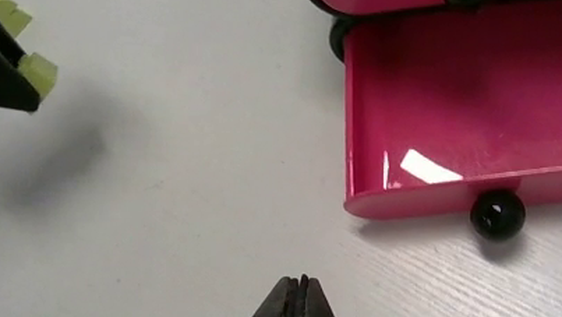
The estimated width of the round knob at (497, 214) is 3 cm.
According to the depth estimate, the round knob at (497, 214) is 30 cm from the camera.
